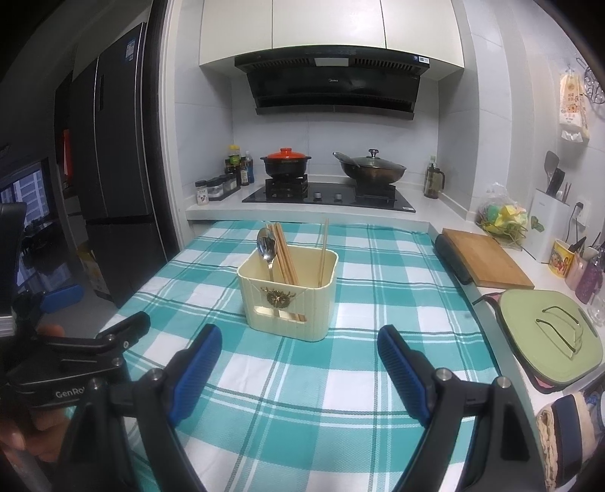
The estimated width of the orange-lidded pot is 21.0 centimetres.
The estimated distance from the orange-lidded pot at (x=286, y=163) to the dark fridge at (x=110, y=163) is 95.0 centimetres.
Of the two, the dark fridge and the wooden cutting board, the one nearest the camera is the wooden cutting board.
